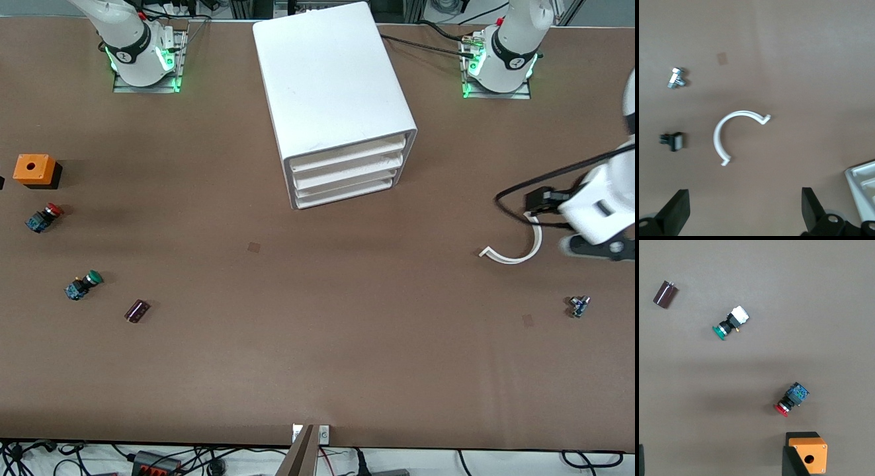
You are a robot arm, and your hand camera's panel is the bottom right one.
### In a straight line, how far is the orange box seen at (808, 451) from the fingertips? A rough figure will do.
16 in.

